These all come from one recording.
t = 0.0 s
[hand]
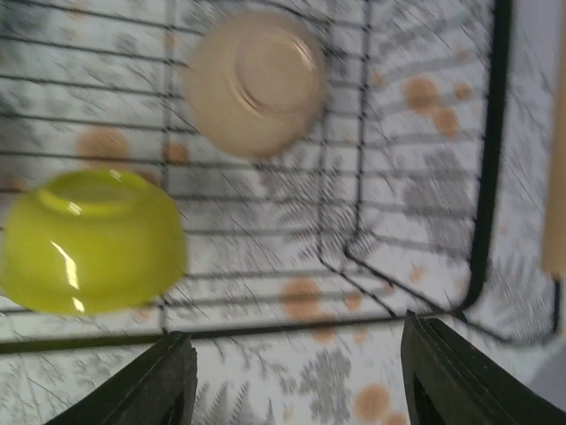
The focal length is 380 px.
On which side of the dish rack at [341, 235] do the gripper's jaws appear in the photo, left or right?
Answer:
left
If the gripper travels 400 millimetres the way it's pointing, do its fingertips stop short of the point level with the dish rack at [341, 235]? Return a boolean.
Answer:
False
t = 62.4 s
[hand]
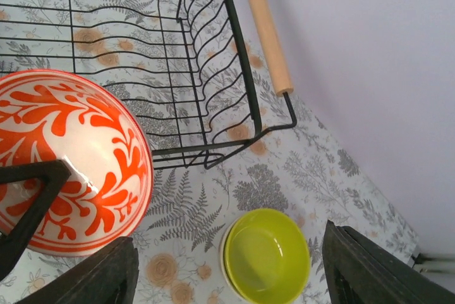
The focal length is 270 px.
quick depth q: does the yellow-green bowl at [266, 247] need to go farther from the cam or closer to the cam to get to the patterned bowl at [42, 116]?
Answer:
closer
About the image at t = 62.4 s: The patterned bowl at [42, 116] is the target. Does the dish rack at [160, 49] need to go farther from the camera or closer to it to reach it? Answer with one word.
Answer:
closer
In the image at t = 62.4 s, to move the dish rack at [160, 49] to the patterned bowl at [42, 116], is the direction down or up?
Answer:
down
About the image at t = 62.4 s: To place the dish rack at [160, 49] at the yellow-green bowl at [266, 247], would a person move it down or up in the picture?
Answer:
down
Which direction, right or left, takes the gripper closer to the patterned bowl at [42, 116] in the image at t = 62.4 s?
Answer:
left
